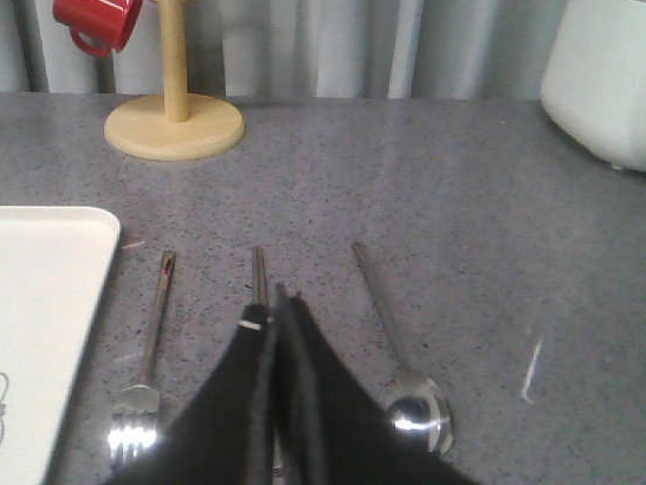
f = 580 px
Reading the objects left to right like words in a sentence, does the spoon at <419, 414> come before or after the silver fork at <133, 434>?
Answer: after
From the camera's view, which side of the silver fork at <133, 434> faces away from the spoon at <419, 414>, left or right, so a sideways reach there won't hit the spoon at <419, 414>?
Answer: left
